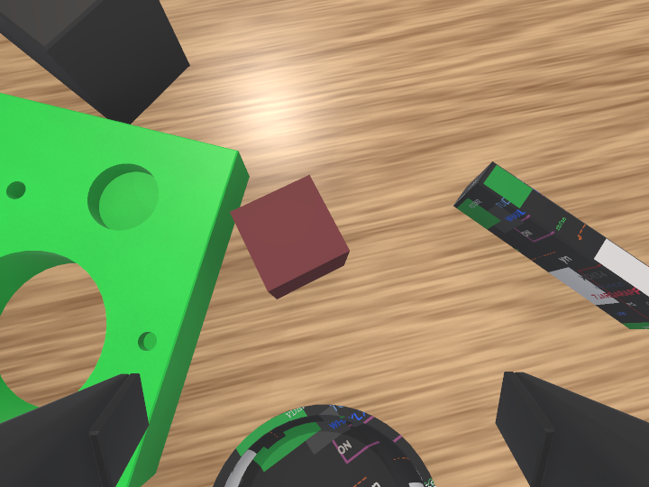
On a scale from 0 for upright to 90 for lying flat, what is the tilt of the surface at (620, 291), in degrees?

0

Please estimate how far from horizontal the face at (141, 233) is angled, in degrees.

0

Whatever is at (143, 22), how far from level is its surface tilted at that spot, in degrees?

90

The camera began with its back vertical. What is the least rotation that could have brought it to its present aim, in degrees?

77

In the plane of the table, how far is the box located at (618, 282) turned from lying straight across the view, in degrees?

37

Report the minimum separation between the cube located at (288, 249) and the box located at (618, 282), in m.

0.05

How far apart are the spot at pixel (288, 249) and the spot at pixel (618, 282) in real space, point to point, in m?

0.11

